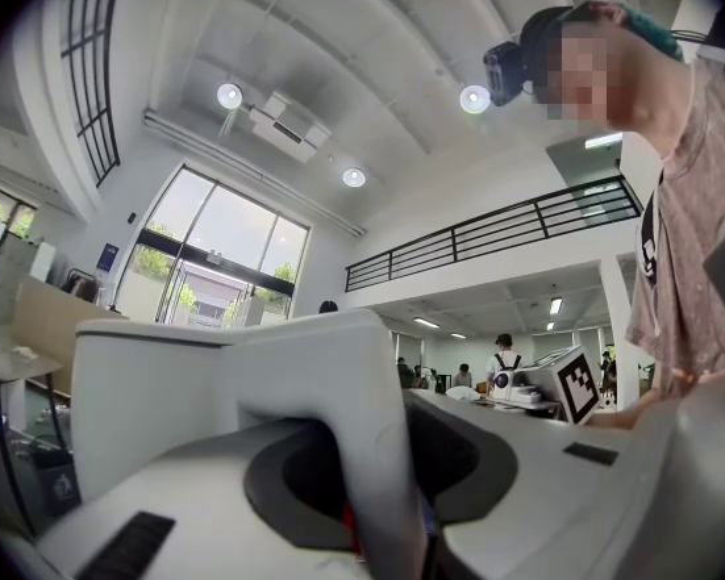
[INFO] the spot at (454,190) camera depth: 3.14 m
[INFO] the spot at (228,280) distance to camera: 3.44 m
[INFO] Distance (the spot at (263,128), the spot at (507,207)): 4.14 m
